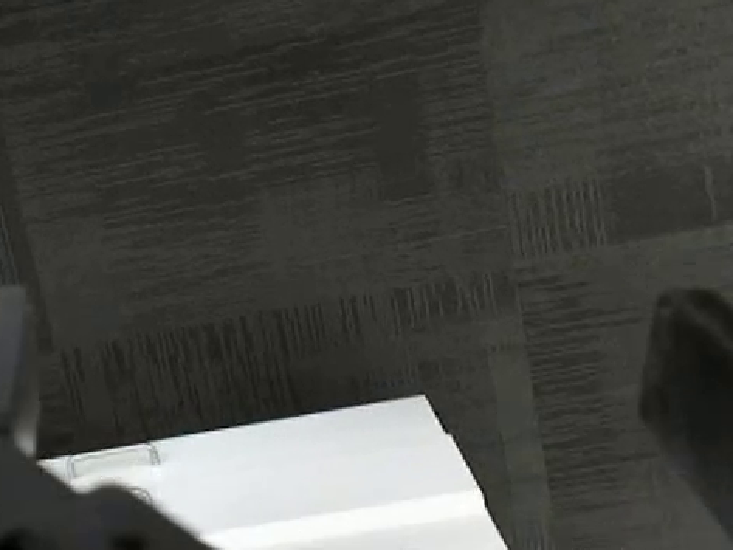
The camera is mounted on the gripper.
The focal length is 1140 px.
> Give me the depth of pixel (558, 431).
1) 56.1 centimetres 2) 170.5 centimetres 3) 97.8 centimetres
2
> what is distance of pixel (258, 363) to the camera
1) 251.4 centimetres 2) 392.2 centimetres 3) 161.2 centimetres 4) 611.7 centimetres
3
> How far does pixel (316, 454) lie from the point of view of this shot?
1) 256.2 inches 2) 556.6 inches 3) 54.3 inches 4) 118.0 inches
3
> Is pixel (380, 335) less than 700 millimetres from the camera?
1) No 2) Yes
1
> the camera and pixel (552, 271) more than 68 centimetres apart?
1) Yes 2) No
1
